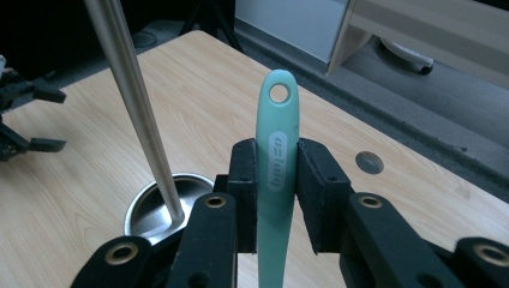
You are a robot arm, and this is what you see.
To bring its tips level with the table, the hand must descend 27.2 cm.
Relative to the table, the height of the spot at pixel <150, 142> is 17.8 cm.
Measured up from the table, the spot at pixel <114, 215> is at 0.0 cm.
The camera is 36.3 cm above the table.
